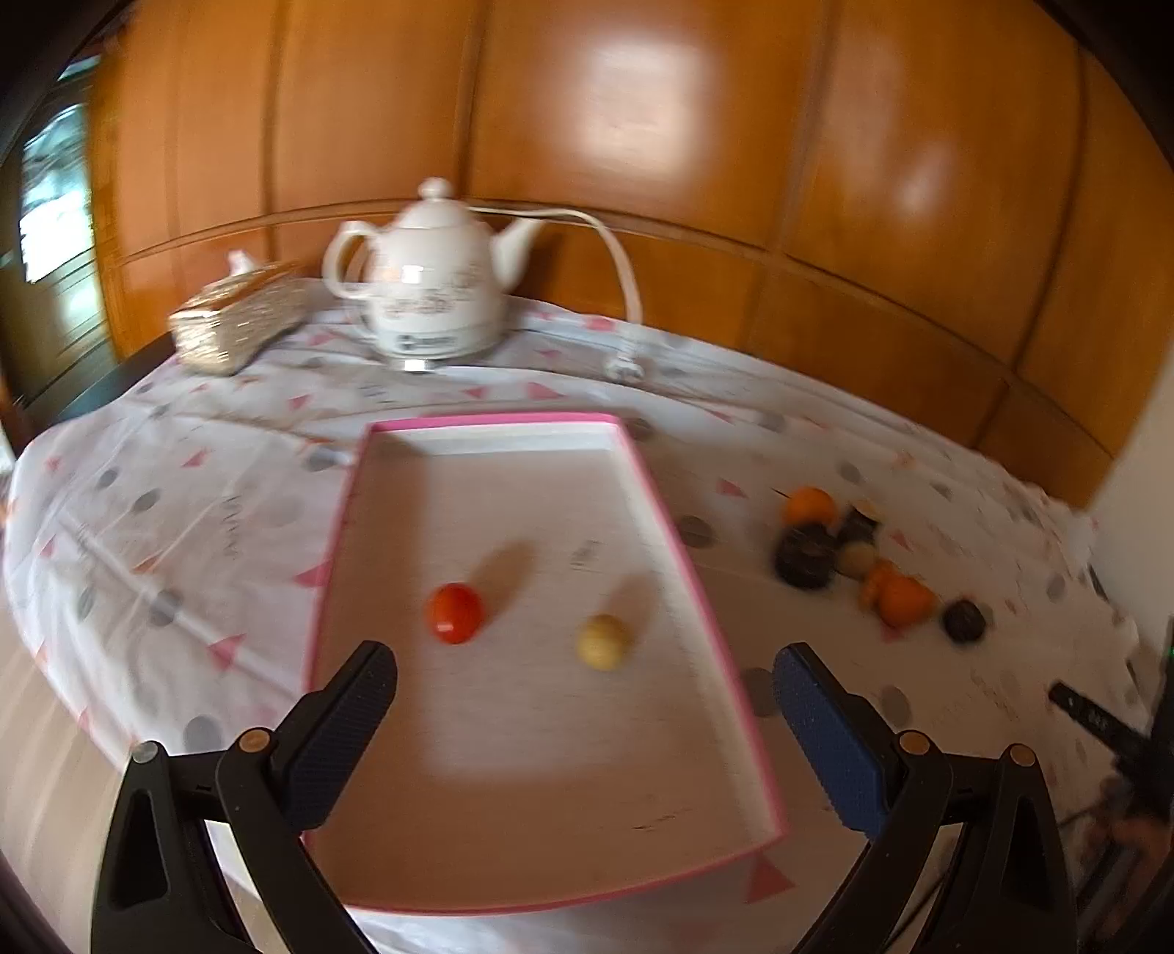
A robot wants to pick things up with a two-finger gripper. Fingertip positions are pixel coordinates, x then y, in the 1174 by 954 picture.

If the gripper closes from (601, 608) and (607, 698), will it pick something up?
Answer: Yes

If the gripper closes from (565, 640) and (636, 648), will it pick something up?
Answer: Yes

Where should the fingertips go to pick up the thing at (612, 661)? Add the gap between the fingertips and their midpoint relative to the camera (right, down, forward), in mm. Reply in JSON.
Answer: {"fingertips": [[558, 638], [644, 662]], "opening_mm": 44, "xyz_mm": [9, 69, 216]}

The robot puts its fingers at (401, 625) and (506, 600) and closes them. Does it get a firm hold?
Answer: Yes

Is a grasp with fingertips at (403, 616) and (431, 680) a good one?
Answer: No

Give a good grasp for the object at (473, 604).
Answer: [[409, 633], [504, 616]]

